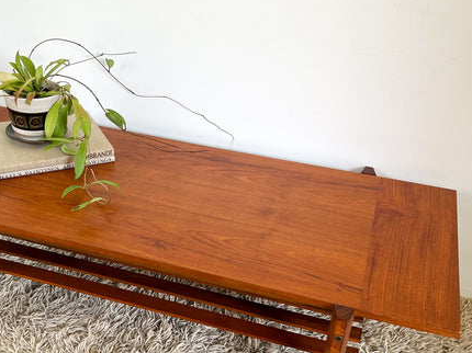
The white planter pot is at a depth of 7 feet.
